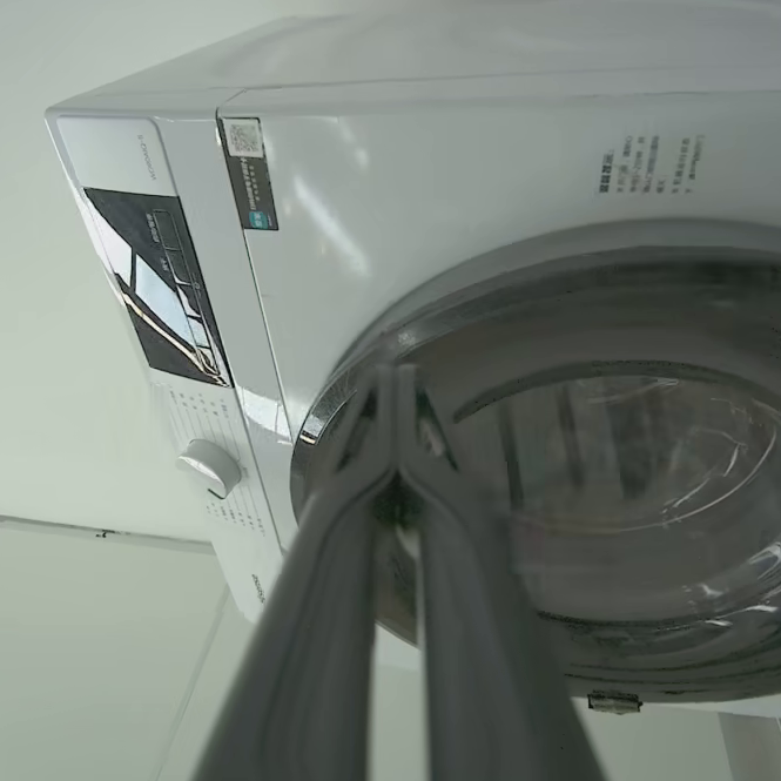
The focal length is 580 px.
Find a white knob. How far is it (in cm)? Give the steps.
Pixel: (209, 466)
Edges: (188, 445), (235, 487)
Size in pixels = √((235 - 188)² + (487 - 445)²) = 63 px
Actual size ≈ 5.5 cm
Depth = focal length × actual size / size in pixels = 580 × 5.5 / 63 = 50.6 cm
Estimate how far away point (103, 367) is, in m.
1.364
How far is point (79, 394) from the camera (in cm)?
143.9
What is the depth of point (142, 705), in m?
1.353
